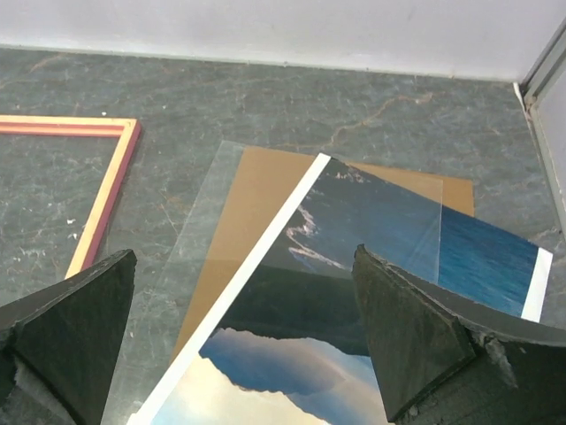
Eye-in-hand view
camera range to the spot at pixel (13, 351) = 67 millimetres
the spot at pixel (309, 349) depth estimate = 393 millimetres
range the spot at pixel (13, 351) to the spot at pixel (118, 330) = 58 millimetres
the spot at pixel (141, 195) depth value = 500 millimetres
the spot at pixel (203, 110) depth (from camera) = 589 millimetres
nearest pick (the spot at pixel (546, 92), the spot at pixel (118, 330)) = the spot at pixel (118, 330)
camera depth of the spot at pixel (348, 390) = 374 millimetres
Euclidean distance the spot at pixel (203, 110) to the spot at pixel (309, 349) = 388 millimetres
